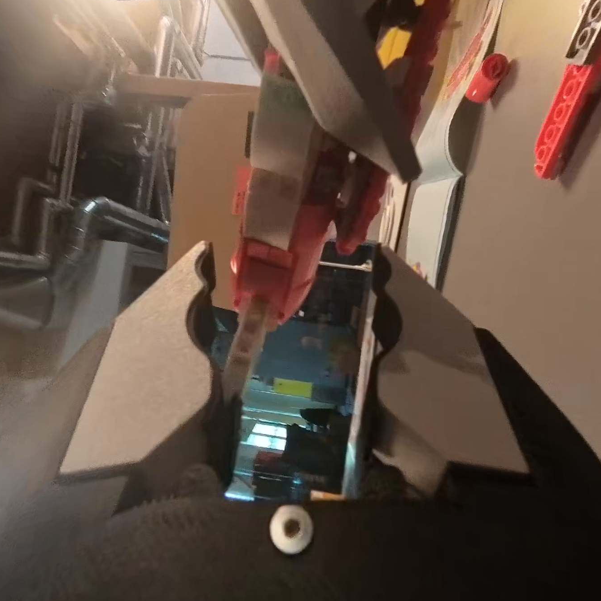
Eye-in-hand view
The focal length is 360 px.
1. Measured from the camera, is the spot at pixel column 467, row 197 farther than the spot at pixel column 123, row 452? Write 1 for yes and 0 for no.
1
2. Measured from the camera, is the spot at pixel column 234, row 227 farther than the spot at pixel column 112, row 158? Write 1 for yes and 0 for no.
0
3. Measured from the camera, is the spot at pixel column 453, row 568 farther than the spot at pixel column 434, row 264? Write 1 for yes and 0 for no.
0
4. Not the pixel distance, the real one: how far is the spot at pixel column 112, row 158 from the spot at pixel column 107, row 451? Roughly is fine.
422 centimeters.
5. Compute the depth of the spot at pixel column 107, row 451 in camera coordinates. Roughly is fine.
6 centimeters.
